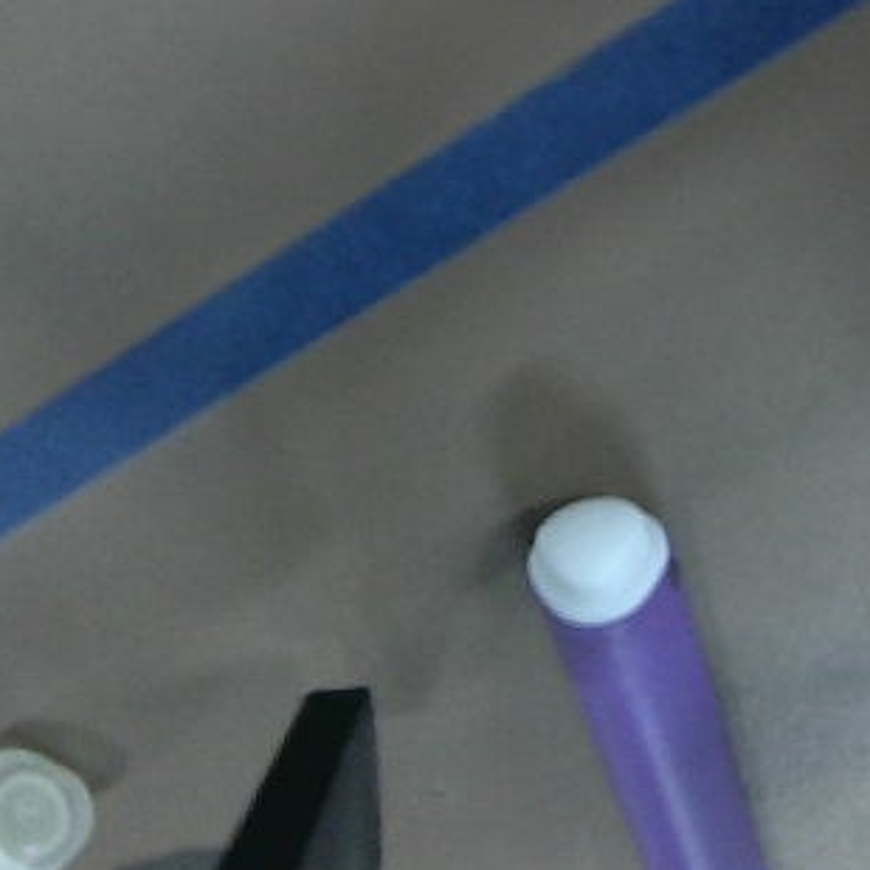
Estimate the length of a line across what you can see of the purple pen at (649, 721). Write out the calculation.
Physical size ≈ 1.5 cm
Opposite edges: (595, 740), (715, 699)
Apparent size = √((715 - 595)² + (740 - 699)²) = 127 px
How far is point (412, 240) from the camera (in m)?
0.126
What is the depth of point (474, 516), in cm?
14.5
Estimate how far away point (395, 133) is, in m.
0.120
